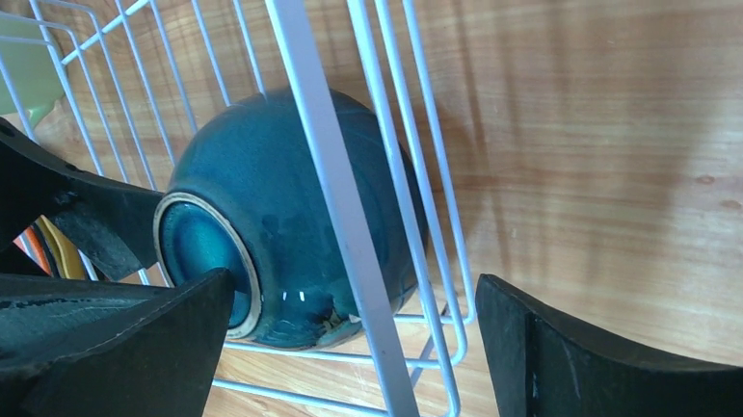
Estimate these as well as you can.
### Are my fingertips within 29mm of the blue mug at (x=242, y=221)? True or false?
False.

